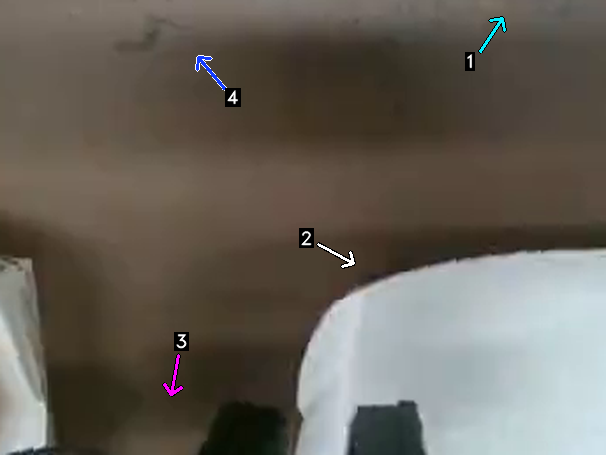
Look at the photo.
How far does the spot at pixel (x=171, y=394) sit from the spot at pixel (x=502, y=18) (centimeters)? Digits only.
14.3
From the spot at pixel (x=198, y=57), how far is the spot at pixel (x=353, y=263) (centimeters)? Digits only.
7.0
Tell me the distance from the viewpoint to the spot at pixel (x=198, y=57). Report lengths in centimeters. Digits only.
17.9
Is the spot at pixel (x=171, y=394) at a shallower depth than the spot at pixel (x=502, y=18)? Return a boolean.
False
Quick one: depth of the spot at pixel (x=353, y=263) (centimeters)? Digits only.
19.5
